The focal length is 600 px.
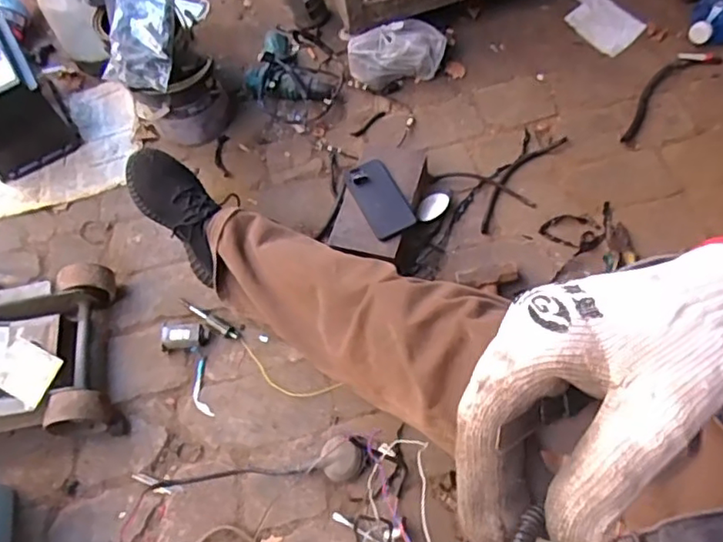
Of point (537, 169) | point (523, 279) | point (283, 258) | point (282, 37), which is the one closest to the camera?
point (283, 258)

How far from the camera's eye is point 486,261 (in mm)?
1004

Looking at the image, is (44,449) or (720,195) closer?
(44,449)

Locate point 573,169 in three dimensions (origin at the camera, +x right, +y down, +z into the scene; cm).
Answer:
(38.5, -18.4, 106.8)

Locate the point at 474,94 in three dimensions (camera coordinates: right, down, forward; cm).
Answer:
(22.0, -34.2, 114.3)

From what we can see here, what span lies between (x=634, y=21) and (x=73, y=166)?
45.18 inches

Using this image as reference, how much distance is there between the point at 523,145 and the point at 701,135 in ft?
1.150

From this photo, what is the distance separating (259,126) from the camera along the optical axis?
3.757 feet

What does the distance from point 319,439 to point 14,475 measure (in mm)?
452

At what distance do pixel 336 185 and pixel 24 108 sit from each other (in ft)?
1.789

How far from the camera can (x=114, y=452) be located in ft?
3.035

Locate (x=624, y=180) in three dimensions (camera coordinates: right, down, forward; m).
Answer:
(0.471, -0.162, 1.050)

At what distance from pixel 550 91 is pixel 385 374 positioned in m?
0.730

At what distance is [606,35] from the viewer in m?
1.207

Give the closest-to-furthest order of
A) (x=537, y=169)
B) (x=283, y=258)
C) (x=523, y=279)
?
(x=283, y=258) → (x=523, y=279) → (x=537, y=169)

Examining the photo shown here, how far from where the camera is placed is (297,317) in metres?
0.836

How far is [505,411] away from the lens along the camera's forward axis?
217 millimetres

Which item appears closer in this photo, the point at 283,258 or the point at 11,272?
the point at 283,258

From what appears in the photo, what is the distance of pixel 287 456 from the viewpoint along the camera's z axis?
89.0 cm

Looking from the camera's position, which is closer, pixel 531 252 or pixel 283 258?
pixel 283 258

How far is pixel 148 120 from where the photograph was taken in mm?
1107

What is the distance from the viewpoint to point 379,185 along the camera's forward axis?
3.301ft

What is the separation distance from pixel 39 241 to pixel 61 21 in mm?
411
